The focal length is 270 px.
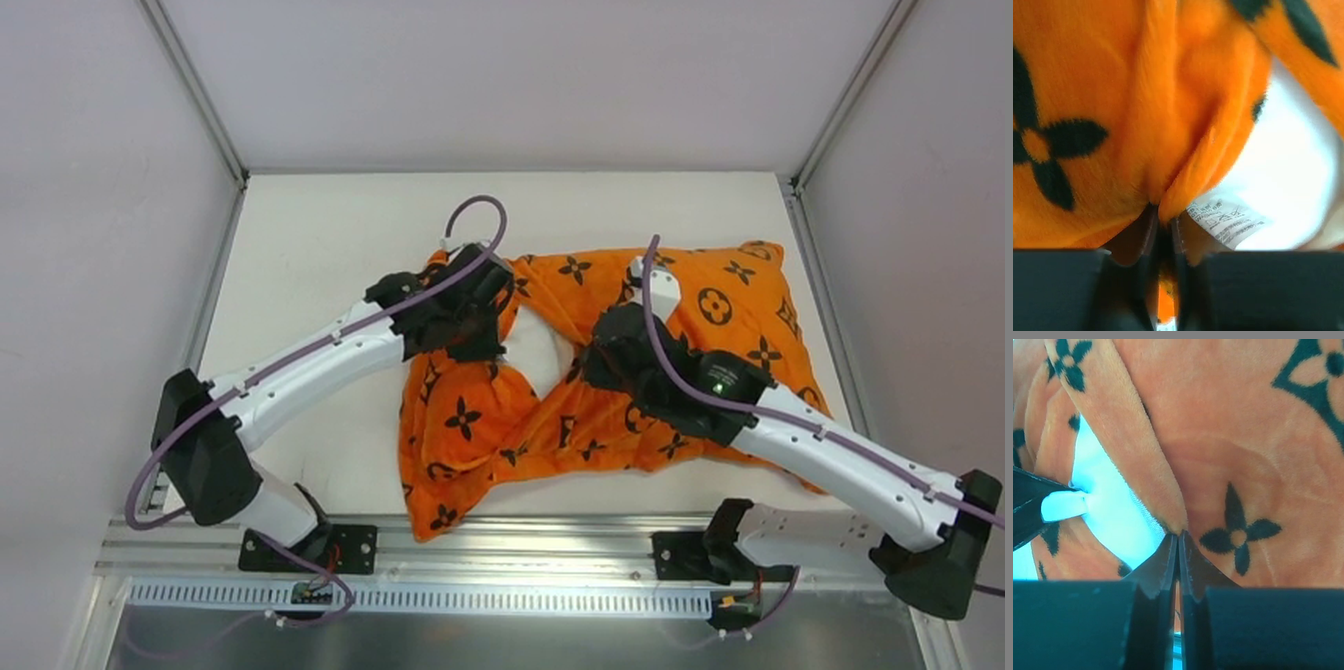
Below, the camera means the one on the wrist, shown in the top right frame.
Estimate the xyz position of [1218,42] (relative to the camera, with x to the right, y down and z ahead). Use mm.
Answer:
(15, -46, 104)

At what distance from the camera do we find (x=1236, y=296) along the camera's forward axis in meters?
0.030

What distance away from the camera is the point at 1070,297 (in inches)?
1.16

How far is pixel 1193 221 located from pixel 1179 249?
2.8 centimetres

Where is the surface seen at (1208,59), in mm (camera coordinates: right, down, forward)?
(11, -41, 105)

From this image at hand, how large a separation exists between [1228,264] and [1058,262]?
21 mm

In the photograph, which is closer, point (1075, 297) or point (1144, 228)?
point (1075, 297)

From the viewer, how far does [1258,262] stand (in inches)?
1.29

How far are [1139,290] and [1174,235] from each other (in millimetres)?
42

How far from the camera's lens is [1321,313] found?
0.096 ft

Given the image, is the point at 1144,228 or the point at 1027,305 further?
the point at 1144,228

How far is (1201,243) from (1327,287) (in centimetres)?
5.3

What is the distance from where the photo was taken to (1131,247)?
0.078m

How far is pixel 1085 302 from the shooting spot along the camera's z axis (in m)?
0.030

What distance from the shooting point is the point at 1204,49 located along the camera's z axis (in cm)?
10.4

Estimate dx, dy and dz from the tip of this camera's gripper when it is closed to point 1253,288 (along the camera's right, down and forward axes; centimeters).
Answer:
(2.0, -0.7, -11.8)

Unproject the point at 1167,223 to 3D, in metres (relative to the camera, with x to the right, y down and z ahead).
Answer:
(-0.005, 0.023, 0.108)

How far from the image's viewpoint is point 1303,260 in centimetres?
3.3

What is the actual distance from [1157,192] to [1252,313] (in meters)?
0.093

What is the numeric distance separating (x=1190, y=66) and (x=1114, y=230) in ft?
0.286

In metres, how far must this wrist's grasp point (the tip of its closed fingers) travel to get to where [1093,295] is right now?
0.117

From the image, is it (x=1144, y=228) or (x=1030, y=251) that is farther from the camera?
(x=1144, y=228)

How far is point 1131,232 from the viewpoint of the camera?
9.1cm
